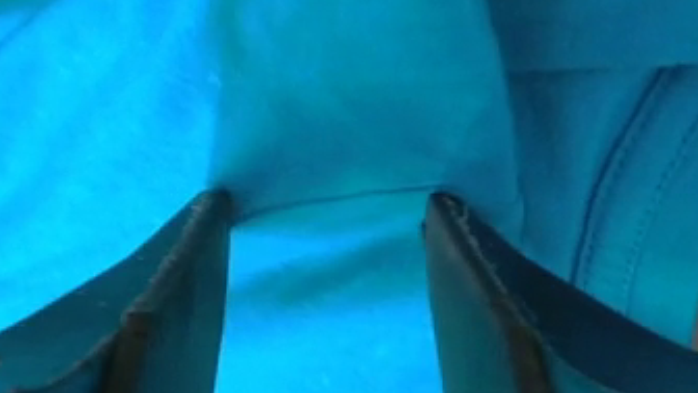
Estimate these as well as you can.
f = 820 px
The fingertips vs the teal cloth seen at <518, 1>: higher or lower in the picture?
lower
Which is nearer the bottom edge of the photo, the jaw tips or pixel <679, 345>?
pixel <679, 345>
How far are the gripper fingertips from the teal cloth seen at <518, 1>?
2.0 in
